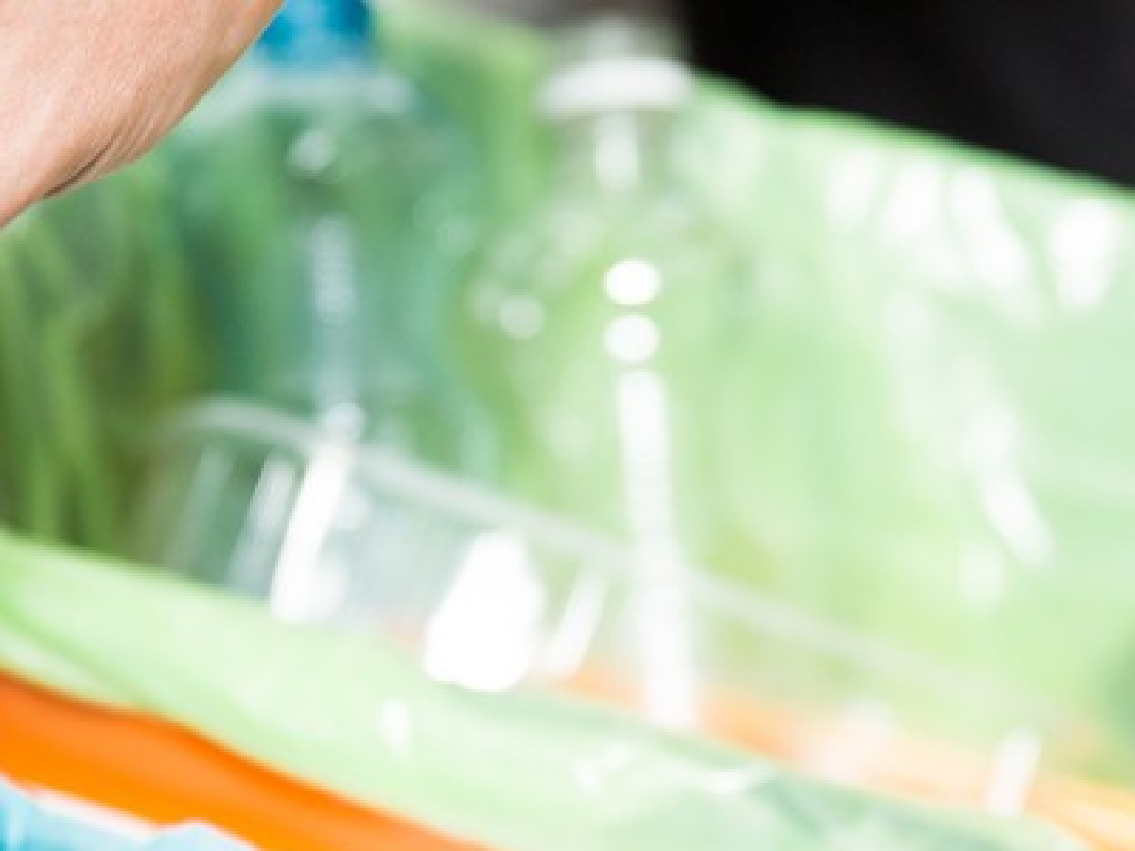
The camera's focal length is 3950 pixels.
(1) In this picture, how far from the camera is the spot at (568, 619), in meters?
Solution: About 0.939 m
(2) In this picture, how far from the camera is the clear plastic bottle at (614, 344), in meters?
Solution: About 0.983 m
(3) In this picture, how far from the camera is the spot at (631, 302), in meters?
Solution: About 0.977 m
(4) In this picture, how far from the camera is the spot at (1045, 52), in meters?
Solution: About 1.169 m
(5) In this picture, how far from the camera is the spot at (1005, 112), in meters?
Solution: About 1.181 m
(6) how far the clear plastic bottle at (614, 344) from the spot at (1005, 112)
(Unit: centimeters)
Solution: About 25.1 cm
